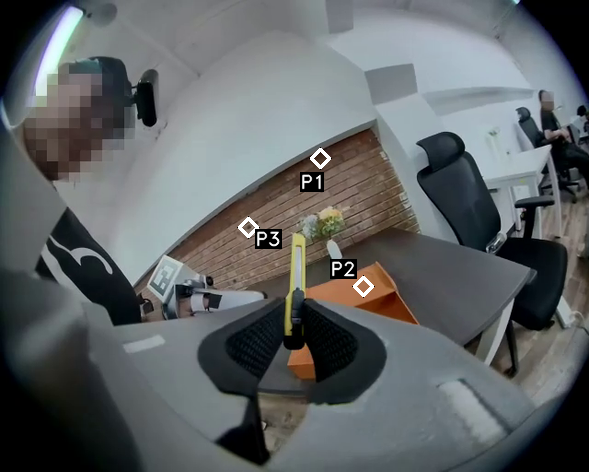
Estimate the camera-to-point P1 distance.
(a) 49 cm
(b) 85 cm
b
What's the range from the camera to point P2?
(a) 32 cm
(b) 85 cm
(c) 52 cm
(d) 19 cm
a
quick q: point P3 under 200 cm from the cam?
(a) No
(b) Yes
b
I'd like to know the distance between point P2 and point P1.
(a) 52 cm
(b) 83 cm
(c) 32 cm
b
